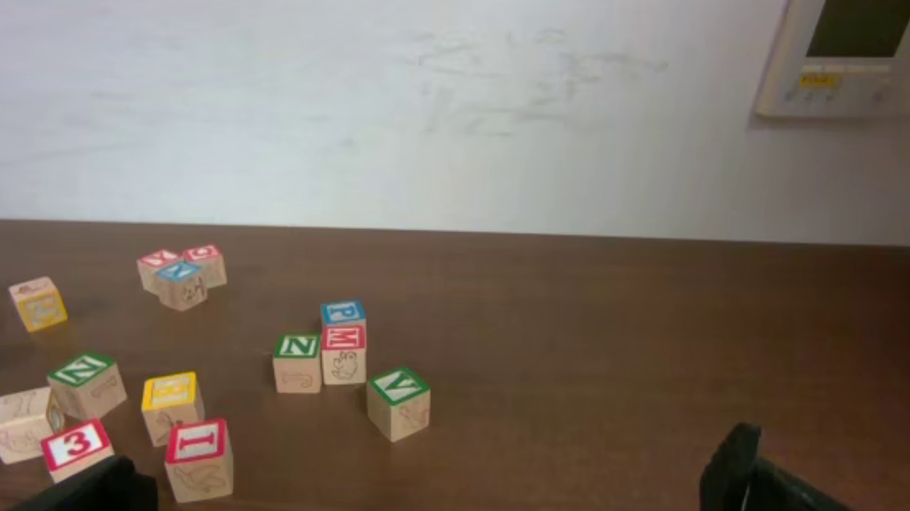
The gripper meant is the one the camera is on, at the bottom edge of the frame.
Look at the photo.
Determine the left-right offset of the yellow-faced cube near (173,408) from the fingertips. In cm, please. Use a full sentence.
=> Lining my fingers up with the yellow-faced cube near (173,408) takes a sideways move of 13.7 cm to the left.
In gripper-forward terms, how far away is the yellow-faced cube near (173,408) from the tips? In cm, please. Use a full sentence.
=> Projected onto the approach axis, the distance from the fingertips to the yellow-faced cube near (173,408) comes to 18.8 cm.
